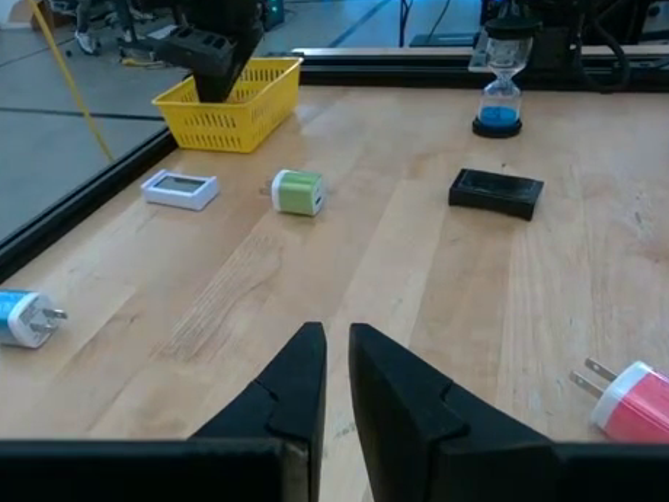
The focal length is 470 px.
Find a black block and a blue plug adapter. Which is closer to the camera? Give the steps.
Black block: pixel (495, 192), depth ≈ 34.7 cm
Blue plug adapter: pixel (16, 317), depth ≈ 27.8 cm
Comparison: 27.8 < 34.7
Closer: blue plug adapter
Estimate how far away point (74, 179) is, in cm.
244.3
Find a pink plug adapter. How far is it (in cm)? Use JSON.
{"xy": [655, 402], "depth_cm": 18.8}
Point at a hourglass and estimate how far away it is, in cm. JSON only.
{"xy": [498, 90], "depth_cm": 44.4}
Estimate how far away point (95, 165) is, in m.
2.55
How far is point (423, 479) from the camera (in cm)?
6.2
